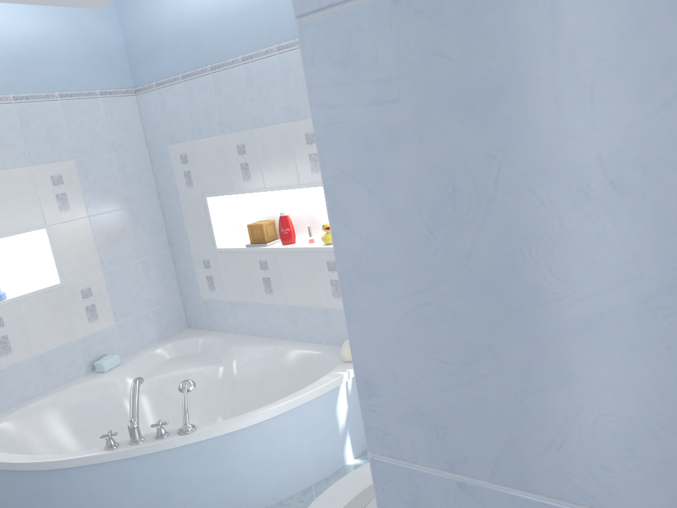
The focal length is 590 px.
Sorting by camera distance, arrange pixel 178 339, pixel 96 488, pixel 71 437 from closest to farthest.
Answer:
pixel 96 488
pixel 71 437
pixel 178 339

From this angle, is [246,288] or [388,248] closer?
[388,248]

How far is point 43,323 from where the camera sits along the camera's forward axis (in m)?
3.23

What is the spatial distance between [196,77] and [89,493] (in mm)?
2195

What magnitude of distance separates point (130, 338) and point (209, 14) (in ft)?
6.47

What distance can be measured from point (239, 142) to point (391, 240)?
2.96 metres

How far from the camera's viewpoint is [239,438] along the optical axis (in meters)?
2.55

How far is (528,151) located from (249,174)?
3.02m

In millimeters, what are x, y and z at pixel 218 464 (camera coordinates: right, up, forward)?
(-519, -911, 2538)

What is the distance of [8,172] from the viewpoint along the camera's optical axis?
3086 millimetres

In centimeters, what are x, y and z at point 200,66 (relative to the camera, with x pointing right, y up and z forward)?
(-77, 105, 327)

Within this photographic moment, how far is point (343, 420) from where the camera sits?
9.34ft

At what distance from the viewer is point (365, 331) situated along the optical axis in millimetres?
440

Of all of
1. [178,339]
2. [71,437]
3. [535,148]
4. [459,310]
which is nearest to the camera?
[535,148]

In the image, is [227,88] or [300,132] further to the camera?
[227,88]

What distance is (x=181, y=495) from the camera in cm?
252

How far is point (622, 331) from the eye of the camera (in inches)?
12.9

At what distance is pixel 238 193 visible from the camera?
3.35 metres

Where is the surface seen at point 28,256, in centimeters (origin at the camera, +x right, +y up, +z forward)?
(-177, -1, 335)

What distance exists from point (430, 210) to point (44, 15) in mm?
3557

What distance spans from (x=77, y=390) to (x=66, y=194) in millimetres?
1105

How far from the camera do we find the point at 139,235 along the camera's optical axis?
370 cm
